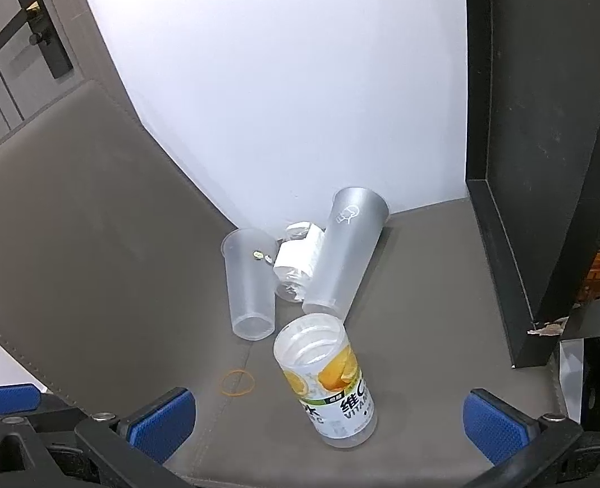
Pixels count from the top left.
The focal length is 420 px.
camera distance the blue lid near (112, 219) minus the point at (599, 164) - not found
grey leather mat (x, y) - (429, 313)
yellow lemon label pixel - (330, 383)
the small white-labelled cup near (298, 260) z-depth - 545 mm
